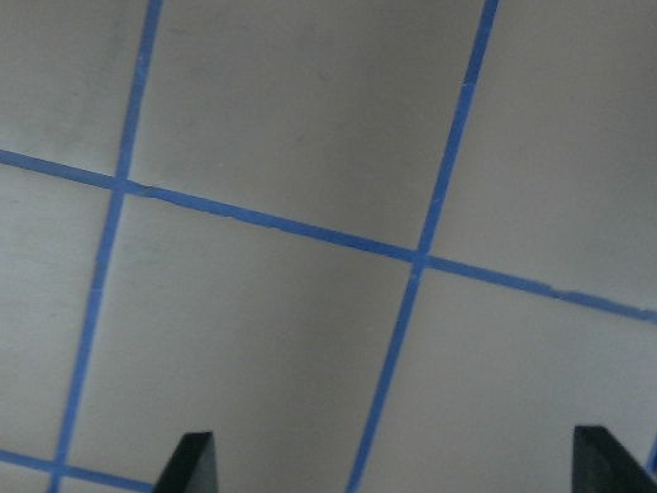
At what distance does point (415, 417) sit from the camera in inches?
19.08

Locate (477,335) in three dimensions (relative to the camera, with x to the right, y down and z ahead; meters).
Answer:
(0.120, 0.071, 0.472)

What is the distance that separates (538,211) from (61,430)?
1.378ft

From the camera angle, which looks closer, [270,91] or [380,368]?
[270,91]

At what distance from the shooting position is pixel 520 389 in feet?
1.574

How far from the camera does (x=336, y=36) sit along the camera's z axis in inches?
16.89

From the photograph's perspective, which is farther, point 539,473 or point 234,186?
point 539,473

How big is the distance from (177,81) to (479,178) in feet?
0.780

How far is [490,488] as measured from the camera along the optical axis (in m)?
0.496

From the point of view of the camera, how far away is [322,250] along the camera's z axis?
45.9 cm

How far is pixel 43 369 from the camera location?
47.8 centimetres

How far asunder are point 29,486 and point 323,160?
1.184 feet

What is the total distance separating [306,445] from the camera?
1.605ft

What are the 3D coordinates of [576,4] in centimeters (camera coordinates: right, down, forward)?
(18.3, -17.8, 42.4)

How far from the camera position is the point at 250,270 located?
462mm

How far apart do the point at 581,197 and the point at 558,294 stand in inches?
3.11

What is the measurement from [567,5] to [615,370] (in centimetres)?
29.0

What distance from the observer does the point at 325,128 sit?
442mm

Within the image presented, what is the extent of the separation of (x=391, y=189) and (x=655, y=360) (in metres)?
0.259

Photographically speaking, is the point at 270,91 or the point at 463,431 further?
the point at 463,431

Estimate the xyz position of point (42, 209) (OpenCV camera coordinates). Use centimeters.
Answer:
(-21.8, -2.8, 45.4)
